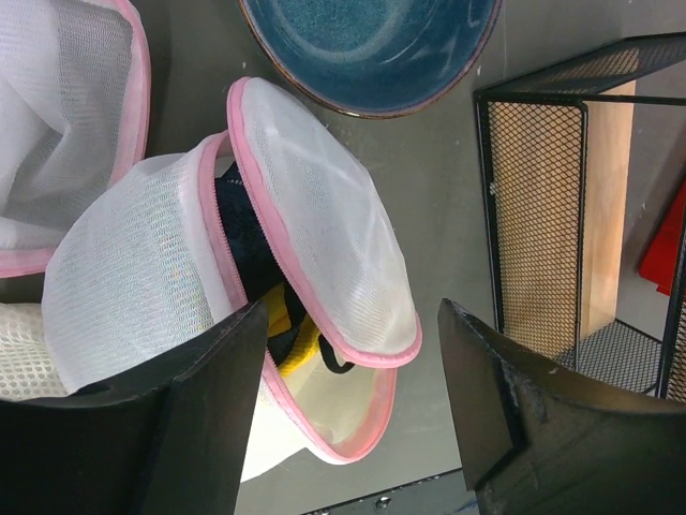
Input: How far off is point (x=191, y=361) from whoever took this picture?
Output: ~92 millimetres
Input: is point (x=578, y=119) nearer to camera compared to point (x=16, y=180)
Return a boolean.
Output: false
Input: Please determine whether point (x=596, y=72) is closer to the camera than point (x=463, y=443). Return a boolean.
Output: false
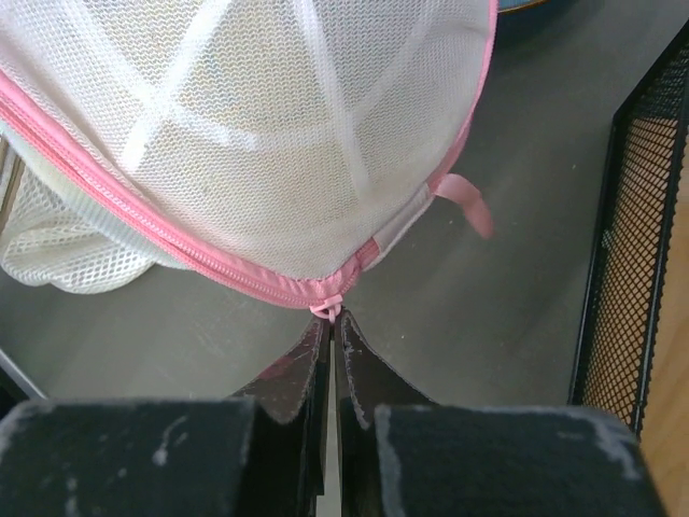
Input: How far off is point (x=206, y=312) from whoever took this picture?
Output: ~303 millimetres
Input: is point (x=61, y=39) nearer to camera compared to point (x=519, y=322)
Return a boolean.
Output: true
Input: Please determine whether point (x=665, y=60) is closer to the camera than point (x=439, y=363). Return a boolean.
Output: true
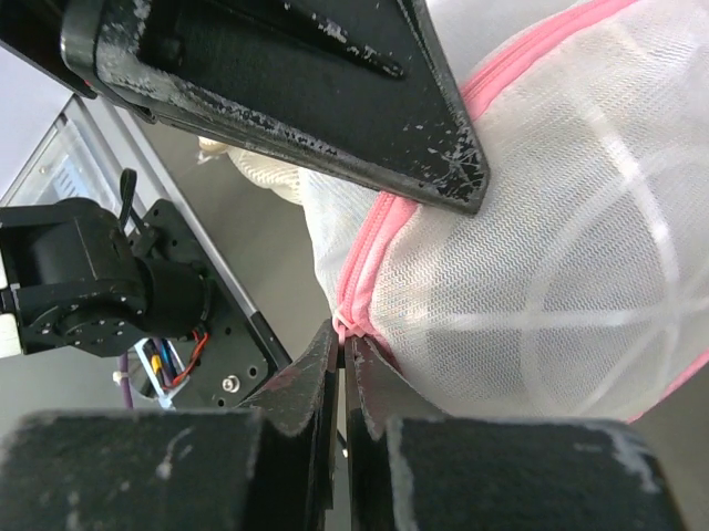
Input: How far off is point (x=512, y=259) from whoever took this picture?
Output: ~107 millimetres
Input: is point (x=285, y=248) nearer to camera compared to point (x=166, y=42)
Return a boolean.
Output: false
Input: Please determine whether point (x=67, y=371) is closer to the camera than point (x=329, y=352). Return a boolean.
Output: false
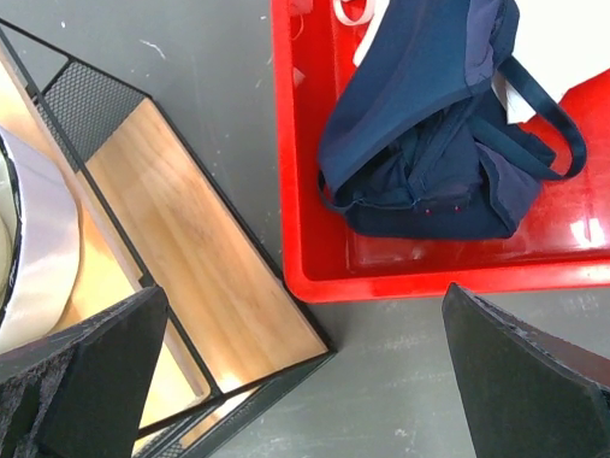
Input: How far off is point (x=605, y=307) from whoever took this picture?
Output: ~293 millimetres
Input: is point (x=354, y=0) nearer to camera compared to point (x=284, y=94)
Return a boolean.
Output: false
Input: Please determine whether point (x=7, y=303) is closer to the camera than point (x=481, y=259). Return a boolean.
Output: true
